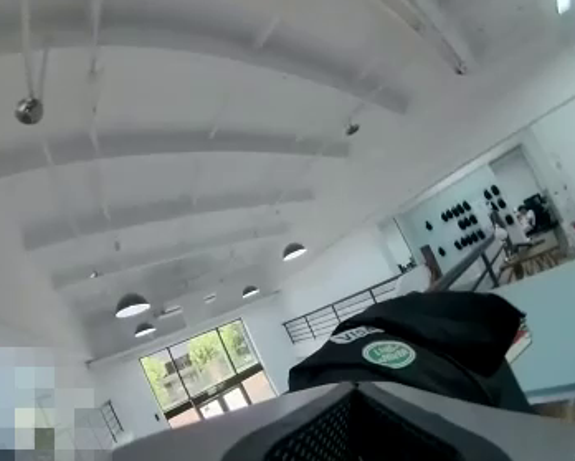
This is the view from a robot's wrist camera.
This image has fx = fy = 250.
[request] Can you tell how far the point at (142, 291) is from the camera? [meters] Just the number.
[reply] 5.98
[request] Can you tell how far the point at (524, 113) is from the camera? [meters] Just the number.
[reply] 2.43
[request] Can you tell how far the point at (164, 288) is from the camera? [meters] Just the number.
[reply] 6.33
